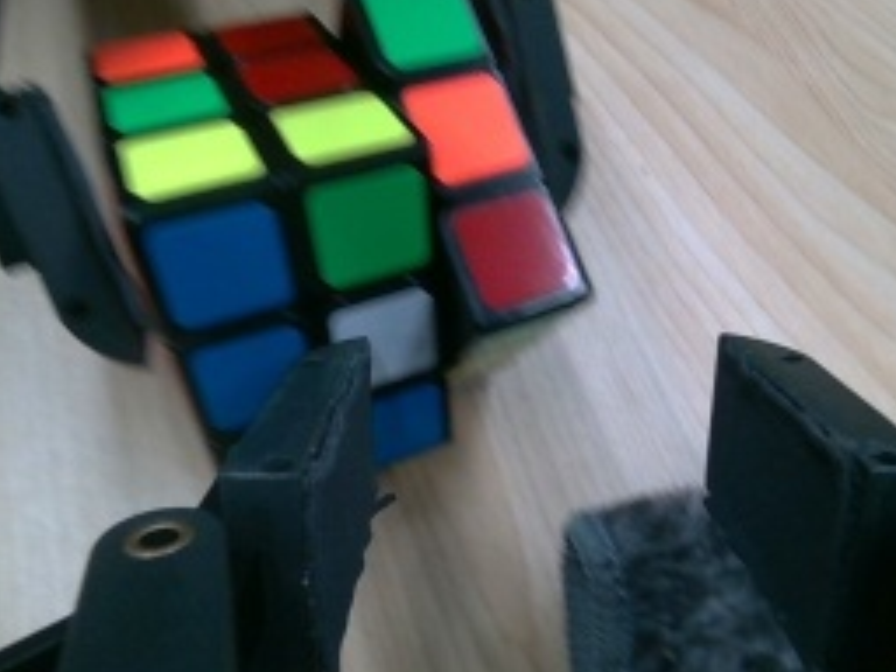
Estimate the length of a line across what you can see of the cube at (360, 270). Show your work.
Actual size ≈ 7.3 cm
Edges: (271, 18), (425, 450)
Size in the image = sqrt((425 - 271)^2 + (450 - 18)^2) = 459 px
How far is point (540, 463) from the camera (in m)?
0.150
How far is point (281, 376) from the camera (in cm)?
9.0
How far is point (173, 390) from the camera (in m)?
0.148
